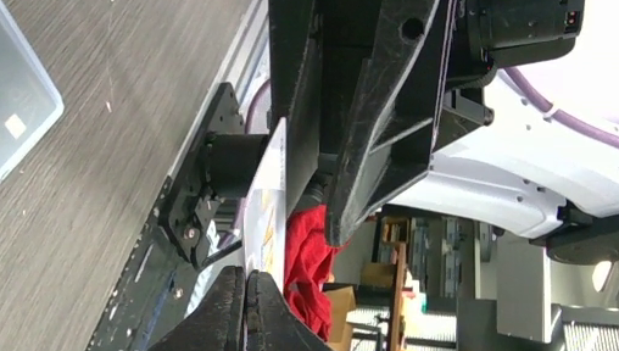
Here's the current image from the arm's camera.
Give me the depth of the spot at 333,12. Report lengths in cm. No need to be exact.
20
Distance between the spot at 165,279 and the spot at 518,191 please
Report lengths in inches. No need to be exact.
12
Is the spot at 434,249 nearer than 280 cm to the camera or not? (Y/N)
N
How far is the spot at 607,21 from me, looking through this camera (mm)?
705
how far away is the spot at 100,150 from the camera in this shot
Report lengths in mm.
363
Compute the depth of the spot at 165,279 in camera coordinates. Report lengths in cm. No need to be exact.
45
